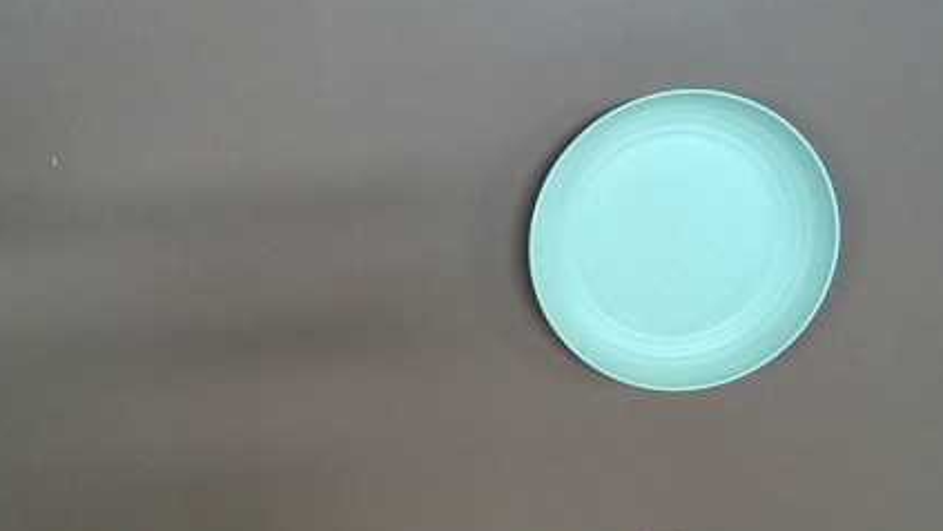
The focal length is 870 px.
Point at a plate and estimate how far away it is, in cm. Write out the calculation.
Location: (685, 235)
Opposite edges: (529, 239), (839, 239)
Apparent size = 839 - 529 = 310 px
Real size ≈ 22.6 cm
Depth = focal length · real size / apparent size = 870 · 22.6 / 310 = 63.4 cm
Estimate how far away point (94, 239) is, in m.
0.665
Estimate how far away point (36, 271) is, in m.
0.672
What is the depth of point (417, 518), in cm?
71.0
